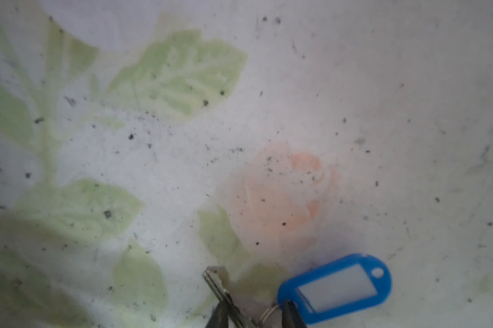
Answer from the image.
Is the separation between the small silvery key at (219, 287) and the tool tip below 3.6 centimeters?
yes

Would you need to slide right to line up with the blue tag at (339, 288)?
yes

